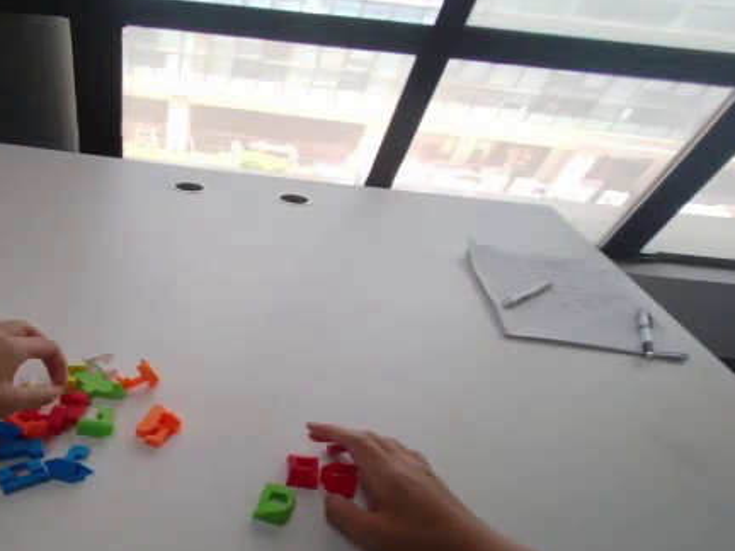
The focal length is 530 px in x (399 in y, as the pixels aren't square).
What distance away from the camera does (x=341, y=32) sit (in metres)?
1.47

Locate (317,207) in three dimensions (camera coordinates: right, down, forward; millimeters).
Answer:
(-105, -166, 1130)

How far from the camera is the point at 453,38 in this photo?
5.240 feet

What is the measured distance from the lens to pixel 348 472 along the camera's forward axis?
41.5 cm

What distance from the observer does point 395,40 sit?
5.125 ft

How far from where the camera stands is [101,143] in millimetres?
1560

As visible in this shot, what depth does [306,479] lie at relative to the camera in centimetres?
39.1

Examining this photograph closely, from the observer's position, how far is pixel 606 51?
1.71 metres

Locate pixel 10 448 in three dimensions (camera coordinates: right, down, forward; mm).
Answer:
(-265, 166, 326)

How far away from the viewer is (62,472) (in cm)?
32.0

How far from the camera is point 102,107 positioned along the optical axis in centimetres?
152.9
